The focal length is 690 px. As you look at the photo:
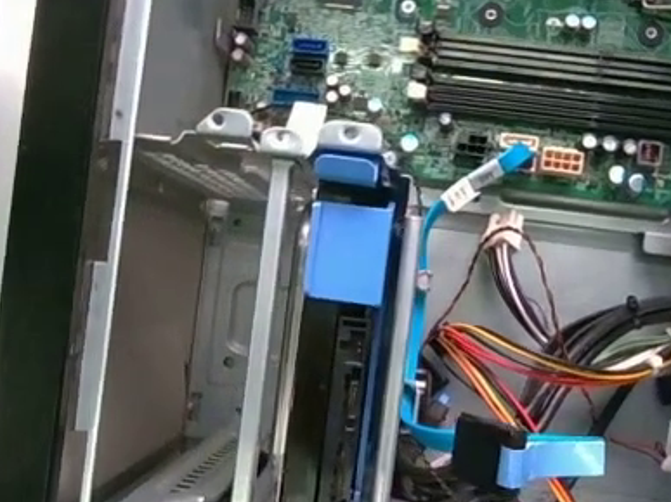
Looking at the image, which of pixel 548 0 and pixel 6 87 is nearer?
pixel 548 0

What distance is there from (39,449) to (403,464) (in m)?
0.16

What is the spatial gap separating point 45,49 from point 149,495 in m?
0.14

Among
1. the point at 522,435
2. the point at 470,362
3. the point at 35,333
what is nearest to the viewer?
the point at 522,435

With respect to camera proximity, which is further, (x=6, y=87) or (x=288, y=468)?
(x=6, y=87)

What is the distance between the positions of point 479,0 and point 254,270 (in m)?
0.17

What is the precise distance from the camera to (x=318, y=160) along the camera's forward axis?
18.4cm

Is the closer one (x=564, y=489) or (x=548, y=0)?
(x=564, y=489)

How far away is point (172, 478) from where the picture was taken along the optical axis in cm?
24.6

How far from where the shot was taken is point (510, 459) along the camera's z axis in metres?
0.13

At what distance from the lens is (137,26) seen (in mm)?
185

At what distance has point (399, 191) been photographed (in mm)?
195

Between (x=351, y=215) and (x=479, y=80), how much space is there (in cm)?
16.7

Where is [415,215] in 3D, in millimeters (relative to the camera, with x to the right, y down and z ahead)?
(23, -10, 198)

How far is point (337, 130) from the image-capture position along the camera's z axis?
0.611ft

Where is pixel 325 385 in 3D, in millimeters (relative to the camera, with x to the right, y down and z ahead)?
(-3, 38, 190)

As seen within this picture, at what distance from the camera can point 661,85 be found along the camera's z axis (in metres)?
0.31

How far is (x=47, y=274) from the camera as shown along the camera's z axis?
178 mm

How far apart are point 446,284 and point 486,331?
0.205 feet

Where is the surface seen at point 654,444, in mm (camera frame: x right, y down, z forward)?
(157, 95, 322)

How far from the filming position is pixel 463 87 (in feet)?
1.05

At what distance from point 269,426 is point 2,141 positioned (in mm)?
254

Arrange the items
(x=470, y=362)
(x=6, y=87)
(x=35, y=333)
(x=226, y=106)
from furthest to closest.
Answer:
(x=6, y=87) > (x=226, y=106) > (x=470, y=362) > (x=35, y=333)
